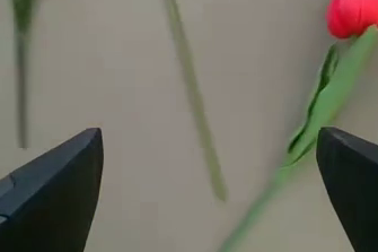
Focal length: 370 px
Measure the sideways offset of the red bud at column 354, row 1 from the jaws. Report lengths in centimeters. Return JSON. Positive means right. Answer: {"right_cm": 9.1}
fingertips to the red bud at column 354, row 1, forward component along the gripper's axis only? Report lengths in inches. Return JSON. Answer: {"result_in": 4.8}
